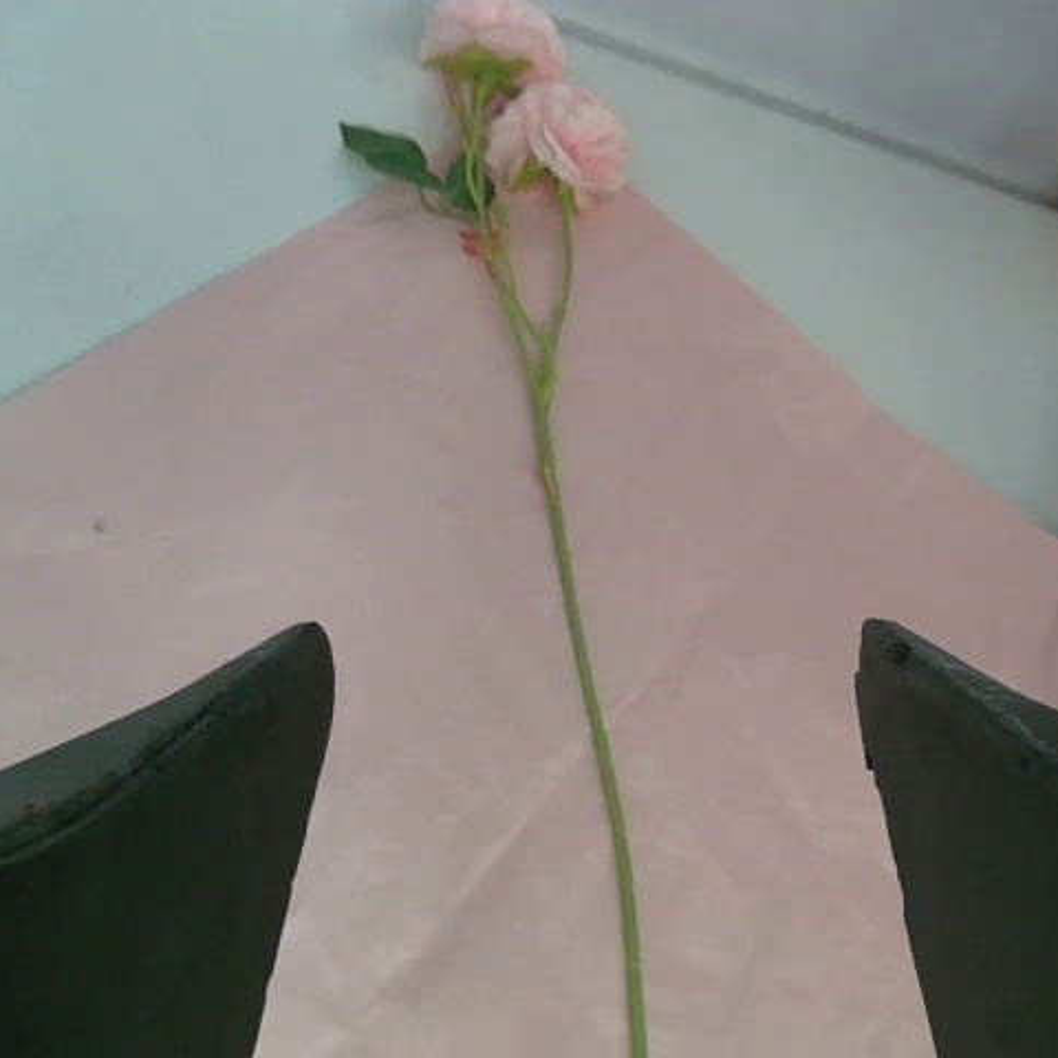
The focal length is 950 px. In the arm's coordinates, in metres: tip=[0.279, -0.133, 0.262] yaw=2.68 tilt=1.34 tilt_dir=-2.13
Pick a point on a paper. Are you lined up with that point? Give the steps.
Paper: pixel (256, 479)
Where the gripper would land if it went straight down: (360, 842)
Gap right in the image ≈ -0.059 m
Gap up in the image ≈ 0.145 m
Image right, in the arm's axes = (cos(yaw), sin(yaw)) = (cos(2.68), sin(2.68)) = (-0.895, 0.445)
Image up, in the arm's axes = (-sin(yaw), cos(yaw)) = (-0.445, -0.895)
Move = gap right × image right + gap up × image up = -0.059 × (-0.895, 0.445) + 0.145 × (-0.445, -0.895) = (-0.012, -0.156) m
New position = tip + move = (0.279, -0.133) + (-0.012, -0.156) = (0.267, -0.289) m
Distance to move = √((-0.012)² + (-0.156)²) = 0.156 m
Lined up (within 0.02 m)? 0.156 ≥ 0.02, so no
